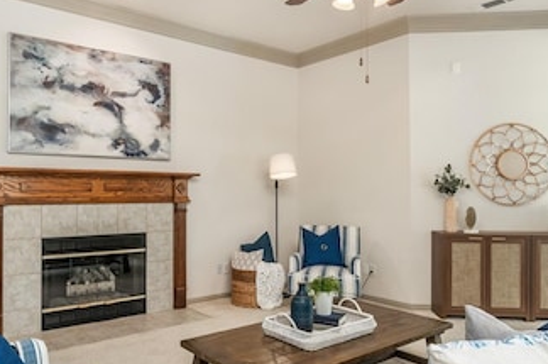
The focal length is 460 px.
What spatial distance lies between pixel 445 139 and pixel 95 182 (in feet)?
11.2

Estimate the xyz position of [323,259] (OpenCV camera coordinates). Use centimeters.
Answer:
(52, 83, 480)

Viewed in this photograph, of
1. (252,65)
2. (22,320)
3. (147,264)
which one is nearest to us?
(22,320)

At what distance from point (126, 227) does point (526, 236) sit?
12.1 ft

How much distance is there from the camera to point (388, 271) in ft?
15.7

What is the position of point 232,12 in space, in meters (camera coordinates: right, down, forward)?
(-0.41, -1.64, 4.54)

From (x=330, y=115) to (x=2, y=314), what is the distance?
3.90 m

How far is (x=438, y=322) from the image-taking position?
2845 mm

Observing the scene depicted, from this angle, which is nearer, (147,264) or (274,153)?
(147,264)

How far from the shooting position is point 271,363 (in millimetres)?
2075

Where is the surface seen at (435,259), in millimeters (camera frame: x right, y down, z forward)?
(1539, 754, 4406)

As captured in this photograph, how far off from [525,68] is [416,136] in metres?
1.21

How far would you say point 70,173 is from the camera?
3.96m

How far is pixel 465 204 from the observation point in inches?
181

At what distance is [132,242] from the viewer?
14.5ft

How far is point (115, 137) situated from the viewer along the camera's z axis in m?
4.38

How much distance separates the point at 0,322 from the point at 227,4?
11.1 ft

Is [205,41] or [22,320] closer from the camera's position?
[22,320]

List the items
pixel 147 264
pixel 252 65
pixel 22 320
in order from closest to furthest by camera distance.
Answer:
pixel 22 320 → pixel 147 264 → pixel 252 65

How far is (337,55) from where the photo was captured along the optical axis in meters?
5.40

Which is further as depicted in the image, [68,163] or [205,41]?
[205,41]

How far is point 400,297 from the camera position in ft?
15.3

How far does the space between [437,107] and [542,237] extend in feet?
5.08
